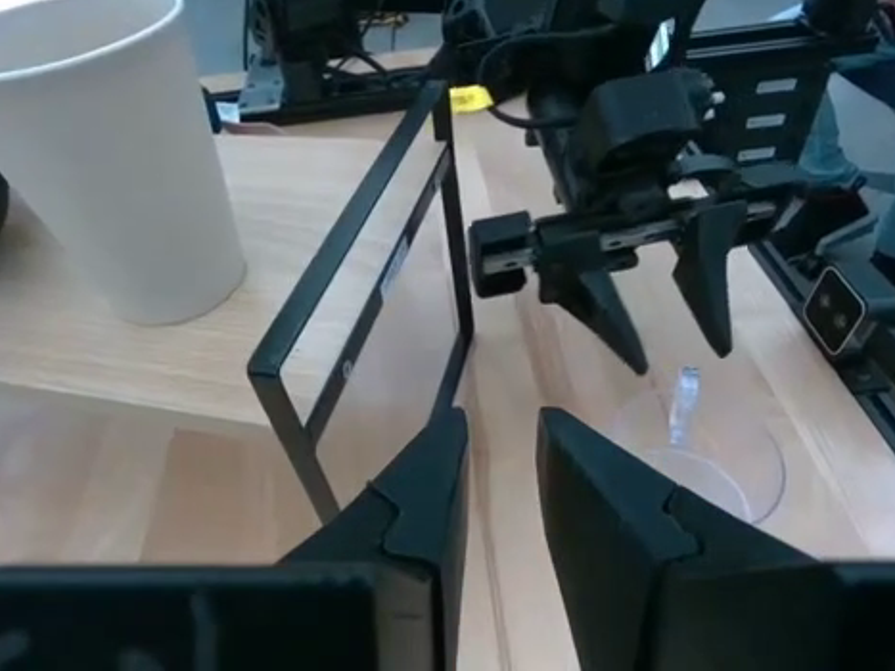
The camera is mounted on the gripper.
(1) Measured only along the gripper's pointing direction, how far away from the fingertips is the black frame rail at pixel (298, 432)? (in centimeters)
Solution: About 8.3 centimeters along the axis.
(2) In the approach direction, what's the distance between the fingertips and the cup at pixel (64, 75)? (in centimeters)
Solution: About 8.7 centimeters, forward only.
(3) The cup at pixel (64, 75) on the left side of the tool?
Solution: Yes
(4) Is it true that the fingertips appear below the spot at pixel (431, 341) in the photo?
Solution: Yes.
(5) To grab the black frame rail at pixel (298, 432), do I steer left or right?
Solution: For the black frame rail at pixel (298, 432), it's left.
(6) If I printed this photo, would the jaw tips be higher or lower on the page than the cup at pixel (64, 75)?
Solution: The jaw tips are lower in the photo.
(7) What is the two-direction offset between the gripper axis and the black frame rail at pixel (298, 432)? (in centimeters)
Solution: In gripper coordinates, pointing the fingers straight at the black frame rail at pixel (298, 432) calls for a shift of 5.9 centimeters left and 4.5 centimeters down.
